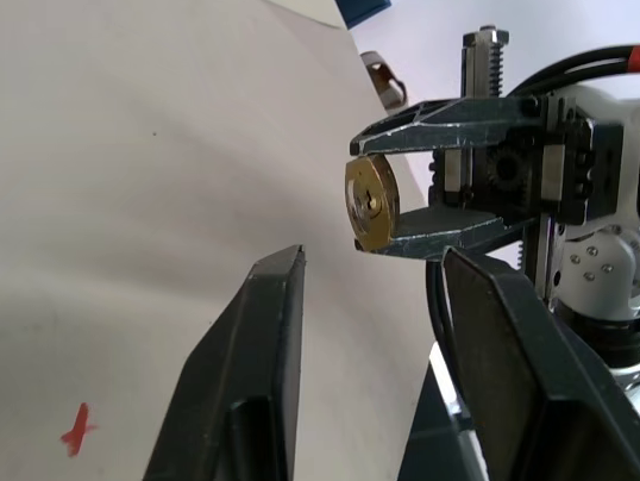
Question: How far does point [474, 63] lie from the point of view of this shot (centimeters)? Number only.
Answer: 16.6

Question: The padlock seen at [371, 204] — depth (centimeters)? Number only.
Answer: 13.3

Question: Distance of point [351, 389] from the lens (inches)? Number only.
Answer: 12.4

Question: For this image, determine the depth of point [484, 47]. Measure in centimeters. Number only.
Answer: 16.2

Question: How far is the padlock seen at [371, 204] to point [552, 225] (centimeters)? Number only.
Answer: 7.3

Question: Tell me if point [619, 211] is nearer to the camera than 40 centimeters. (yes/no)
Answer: yes

